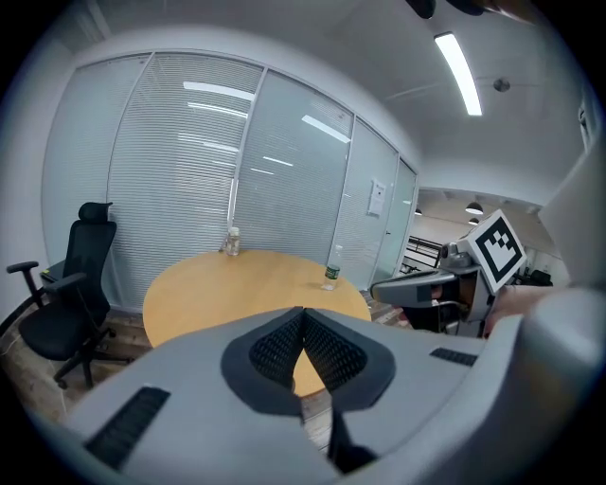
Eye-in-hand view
Comparing how far the surface at column 261, row 126 and the surface at column 335, row 220 are from the camera, the farther is the surface at column 335, row 220.
The scene depth at the surface at column 216, row 228 is 99.6 centimetres.
The distance of the surface at column 193, row 329 from the surface at column 409, row 164 is about 345.3 centimetres.
